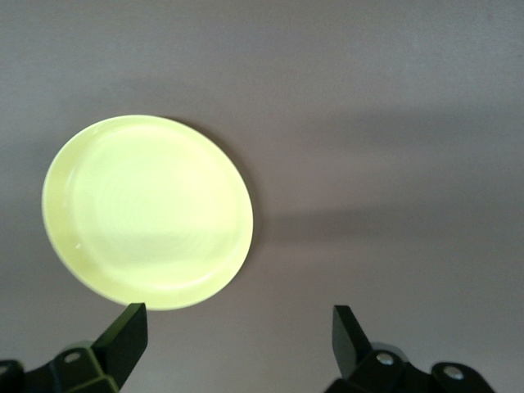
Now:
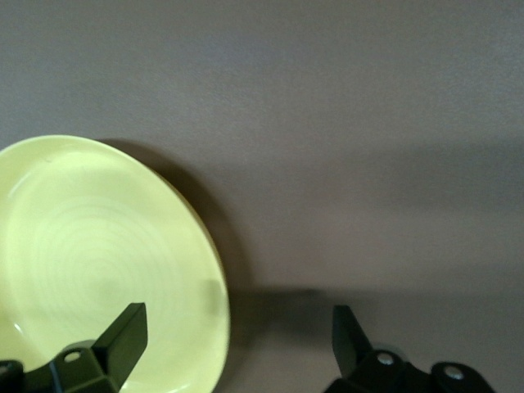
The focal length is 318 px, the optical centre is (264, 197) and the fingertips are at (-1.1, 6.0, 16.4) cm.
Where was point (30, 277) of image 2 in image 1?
[94, 214]
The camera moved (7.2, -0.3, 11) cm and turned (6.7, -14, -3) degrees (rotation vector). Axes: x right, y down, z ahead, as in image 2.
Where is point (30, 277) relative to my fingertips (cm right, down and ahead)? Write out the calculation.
Same point in image 1: (94, 214)
Lens distortion: small
Corrected for the turn = (94, 214) rotated by (-6.7, 14, 3) degrees = (181, 242)
Parallax in x = 181 - 30 = 151 px
Pixels from centre = 181 - 264 = -83 px
Depth = (focal length * move right - pixels from centre * move ahead) / parallax = (318 * 7.2 - (-83) * 11) / 151 = (2289.6 - (-913)) / 151 = 3202.6 / 151 = 21.2 cm
Right of the camera: about -15.8 cm
Down from the camera: about 5.4 cm
From the fingertips = (right, down, depth) - fingertips = (-15.8, 5.4, 21.2) - (-1.1, 6.0, 16.4) = (-14.7, -0.6, 4.8) cm
If I closed now, would that point be between the fingertips? no
